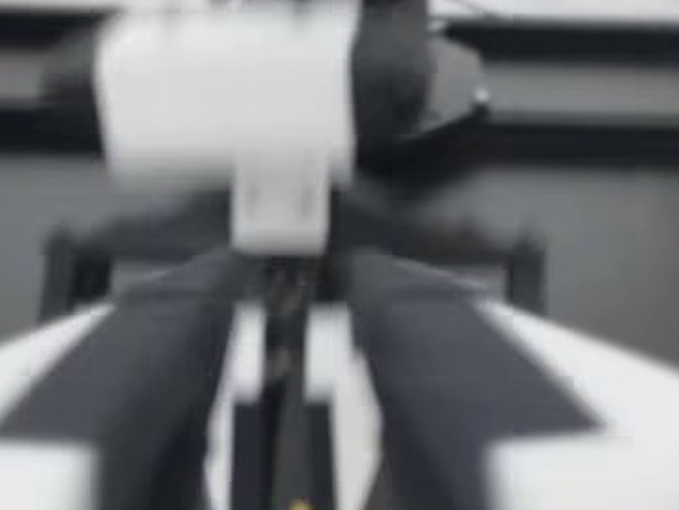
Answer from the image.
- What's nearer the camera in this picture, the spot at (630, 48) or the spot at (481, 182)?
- The spot at (481, 182).
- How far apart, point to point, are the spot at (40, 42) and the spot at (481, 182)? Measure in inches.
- 14.1 inches.
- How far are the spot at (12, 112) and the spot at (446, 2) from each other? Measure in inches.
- 16.1 inches.
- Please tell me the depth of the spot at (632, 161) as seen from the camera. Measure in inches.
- 28.9 inches.
